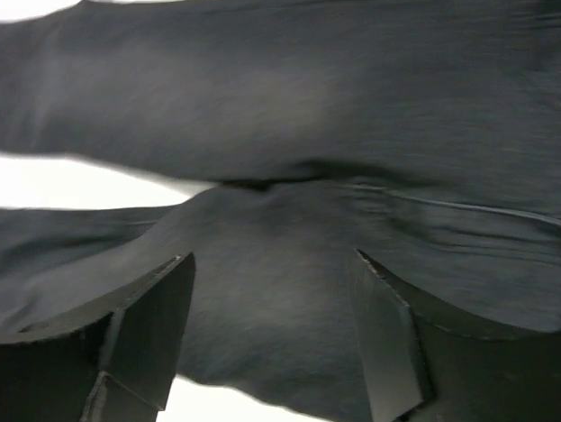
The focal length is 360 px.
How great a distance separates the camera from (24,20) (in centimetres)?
44.0

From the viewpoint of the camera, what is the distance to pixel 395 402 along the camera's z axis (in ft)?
0.302

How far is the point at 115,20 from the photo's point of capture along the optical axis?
38.9cm

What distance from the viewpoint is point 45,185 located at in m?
0.372

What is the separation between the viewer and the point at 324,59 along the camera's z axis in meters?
0.299

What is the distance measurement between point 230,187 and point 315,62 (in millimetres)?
127

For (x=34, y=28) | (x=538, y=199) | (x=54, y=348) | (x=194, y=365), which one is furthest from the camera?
(x=34, y=28)

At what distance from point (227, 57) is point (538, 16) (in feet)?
0.811

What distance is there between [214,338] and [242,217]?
9.7cm

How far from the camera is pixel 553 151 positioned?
0.233m

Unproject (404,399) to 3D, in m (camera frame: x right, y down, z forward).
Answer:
(0.030, 0.045, 0.085)

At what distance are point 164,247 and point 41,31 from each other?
0.330 m

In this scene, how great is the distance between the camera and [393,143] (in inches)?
10.50

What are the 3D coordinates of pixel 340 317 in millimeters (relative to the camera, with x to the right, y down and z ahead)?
(43, 76, 253)

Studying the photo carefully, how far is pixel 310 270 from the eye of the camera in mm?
267

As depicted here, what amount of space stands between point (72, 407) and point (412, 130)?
0.260 m

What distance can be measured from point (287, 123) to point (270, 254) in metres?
0.110

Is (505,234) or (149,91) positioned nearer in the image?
(505,234)

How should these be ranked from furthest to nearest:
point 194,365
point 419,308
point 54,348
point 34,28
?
point 34,28 → point 194,365 → point 419,308 → point 54,348

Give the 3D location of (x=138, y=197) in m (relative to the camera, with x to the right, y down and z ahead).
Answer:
(-0.132, -0.012, 0.331)

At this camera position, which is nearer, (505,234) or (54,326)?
(54,326)

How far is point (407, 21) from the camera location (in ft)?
0.927

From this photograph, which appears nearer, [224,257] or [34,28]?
[224,257]
